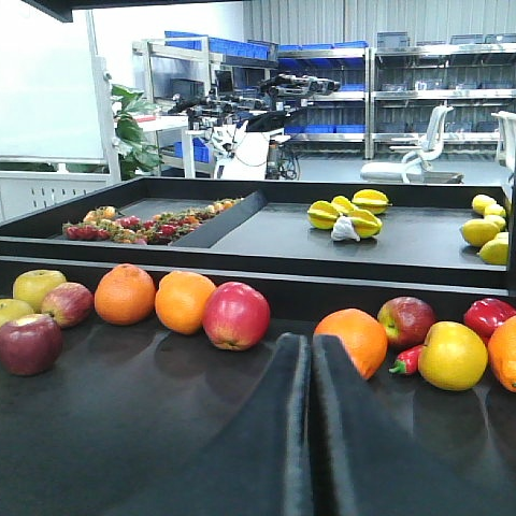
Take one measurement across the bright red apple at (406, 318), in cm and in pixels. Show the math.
True size ~ 6.9 cm
Opposite edges: (399, 297), (416, 345)
Size in the image = sqrt((416 - 399)**2 + (345 - 297)**2) = 51 px
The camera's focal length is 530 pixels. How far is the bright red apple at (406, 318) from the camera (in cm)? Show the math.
Depth = focal length * true size / size in the image = 530 * 6.9 / 51 = 71.7 cm
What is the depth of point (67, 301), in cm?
83.1
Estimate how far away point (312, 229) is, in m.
1.381
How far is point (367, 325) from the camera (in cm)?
66.3
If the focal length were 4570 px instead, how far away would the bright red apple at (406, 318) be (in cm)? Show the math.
Depth = focal length * true size / size in the image = 4570 * 6.9 / 51 = 618.3 cm
